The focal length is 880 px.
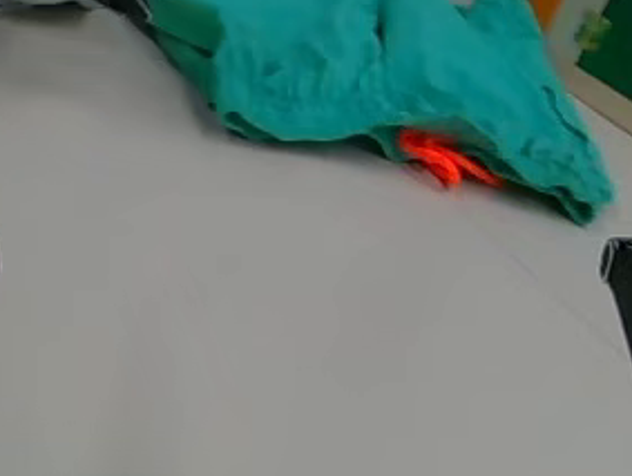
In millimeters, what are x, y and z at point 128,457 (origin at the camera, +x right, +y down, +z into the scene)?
(-50, 58, 234)

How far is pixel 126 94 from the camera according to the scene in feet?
1.43

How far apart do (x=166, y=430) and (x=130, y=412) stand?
12 mm

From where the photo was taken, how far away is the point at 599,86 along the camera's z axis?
67.5 centimetres

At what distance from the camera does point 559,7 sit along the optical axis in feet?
2.30

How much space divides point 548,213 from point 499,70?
0.12m

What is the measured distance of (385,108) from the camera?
1.458 feet

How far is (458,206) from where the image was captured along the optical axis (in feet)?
1.46

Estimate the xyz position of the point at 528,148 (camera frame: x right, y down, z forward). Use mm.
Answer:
(112, -48, 477)

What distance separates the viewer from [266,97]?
0.42 metres

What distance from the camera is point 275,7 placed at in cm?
52.7

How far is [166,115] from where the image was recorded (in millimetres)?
431

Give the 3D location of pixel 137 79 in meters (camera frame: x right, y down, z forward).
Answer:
(-0.095, -0.084, 0.457)

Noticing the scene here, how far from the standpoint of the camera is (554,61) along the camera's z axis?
0.70 meters
